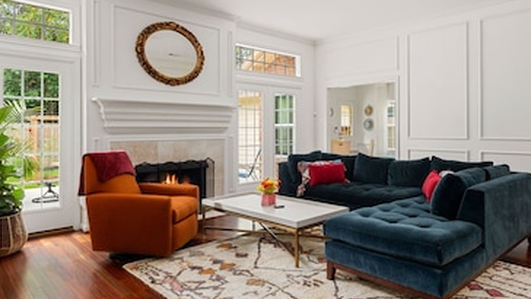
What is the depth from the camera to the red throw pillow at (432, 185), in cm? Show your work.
Edge pixels: (441, 171), (426, 200)
Physical size across the view ≈ 32.3 cm
Size in pixels = √((441 - 426)² + (200 - 171)²) = 33 px
Focal length ≈ 390 px
Distance from the camera = focal length · physical size / size in pixels = 390 · 32.3 / 33 = 381.7 cm
